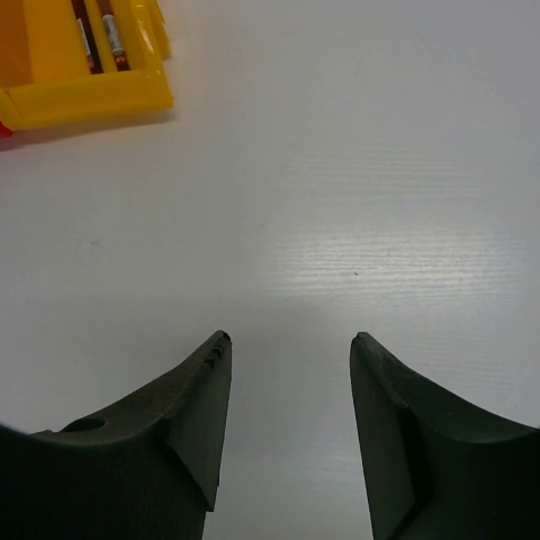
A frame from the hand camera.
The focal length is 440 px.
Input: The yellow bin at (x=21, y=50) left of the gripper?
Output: yes
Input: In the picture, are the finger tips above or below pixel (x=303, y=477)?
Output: above
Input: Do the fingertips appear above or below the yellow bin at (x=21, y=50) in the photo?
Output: below
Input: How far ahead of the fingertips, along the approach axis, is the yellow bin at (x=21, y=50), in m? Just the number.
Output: 0.254
